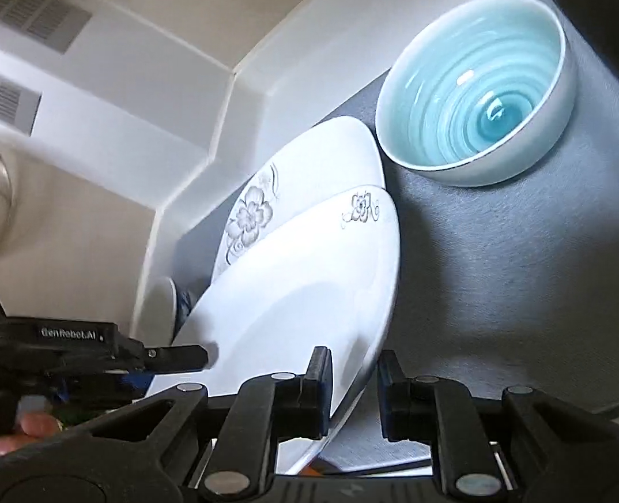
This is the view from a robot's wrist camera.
Point to a large plate.
Answer: 298,170
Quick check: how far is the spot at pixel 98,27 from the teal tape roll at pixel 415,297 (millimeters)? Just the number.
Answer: not in frame
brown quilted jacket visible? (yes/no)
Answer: no
